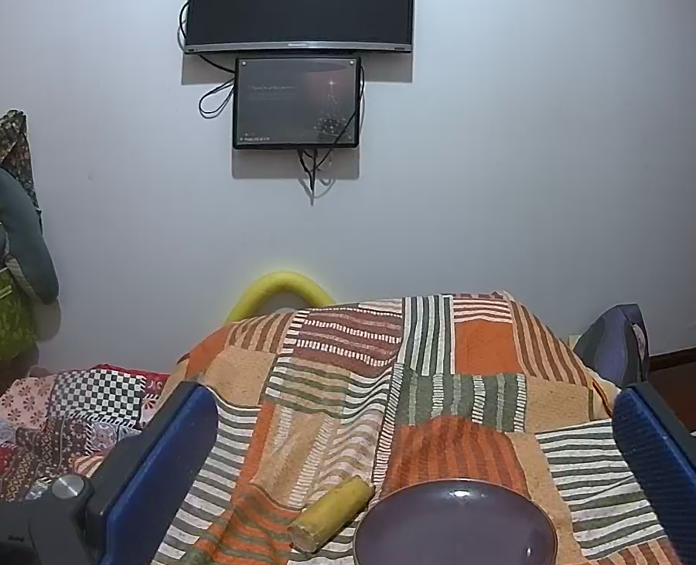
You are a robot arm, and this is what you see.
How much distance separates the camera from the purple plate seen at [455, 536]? ~42.2 cm
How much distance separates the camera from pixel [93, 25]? ~130.2 cm
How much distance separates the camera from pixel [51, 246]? ~149.1 cm
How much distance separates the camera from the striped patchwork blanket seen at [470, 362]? ~77.0 cm
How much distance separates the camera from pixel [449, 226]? ~159.0 cm
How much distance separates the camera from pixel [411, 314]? ~91.6 cm
